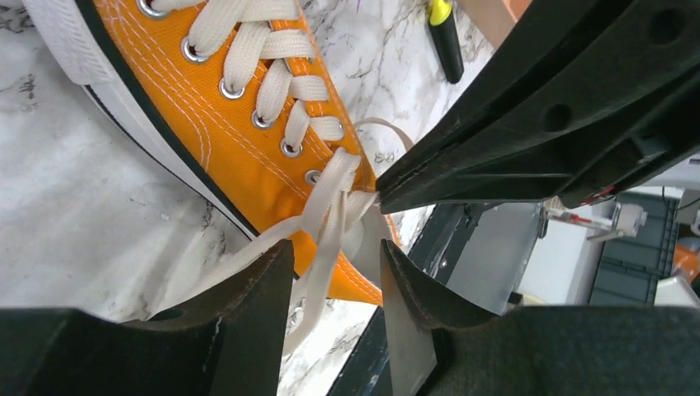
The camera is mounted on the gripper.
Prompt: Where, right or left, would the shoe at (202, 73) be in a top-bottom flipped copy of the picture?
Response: left

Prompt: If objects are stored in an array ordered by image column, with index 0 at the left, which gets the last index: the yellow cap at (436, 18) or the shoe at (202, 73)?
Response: the yellow cap

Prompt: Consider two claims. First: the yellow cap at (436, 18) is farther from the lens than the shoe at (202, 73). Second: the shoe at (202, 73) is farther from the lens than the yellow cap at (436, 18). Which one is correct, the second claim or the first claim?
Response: the first claim

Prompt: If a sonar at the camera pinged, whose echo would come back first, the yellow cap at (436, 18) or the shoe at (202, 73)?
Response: the shoe

